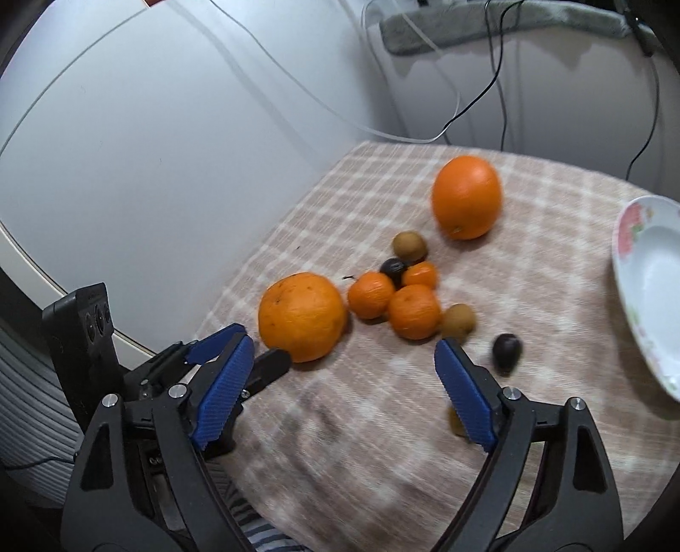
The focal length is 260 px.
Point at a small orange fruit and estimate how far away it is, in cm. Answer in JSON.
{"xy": [414, 311], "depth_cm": 17.2}
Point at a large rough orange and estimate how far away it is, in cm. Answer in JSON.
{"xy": [303, 313], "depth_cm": 18.8}
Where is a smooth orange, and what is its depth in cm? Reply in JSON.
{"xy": [423, 273], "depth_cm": 19.5}
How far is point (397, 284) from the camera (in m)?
0.211
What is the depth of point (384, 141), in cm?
47.4
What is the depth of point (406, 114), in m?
0.455
